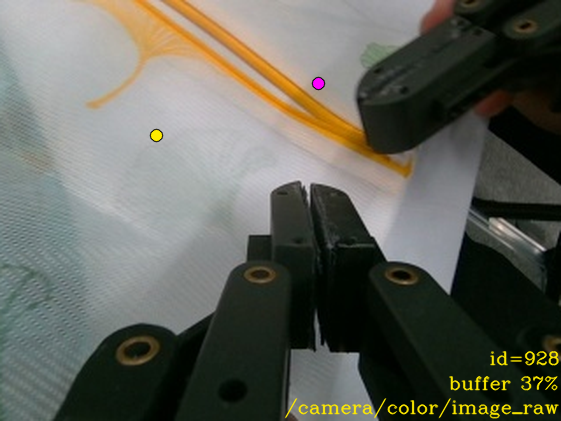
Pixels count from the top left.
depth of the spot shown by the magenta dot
About 15 centimeters

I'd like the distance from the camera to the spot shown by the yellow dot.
About 11 centimeters

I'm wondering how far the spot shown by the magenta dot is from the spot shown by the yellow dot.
About 7 centimeters

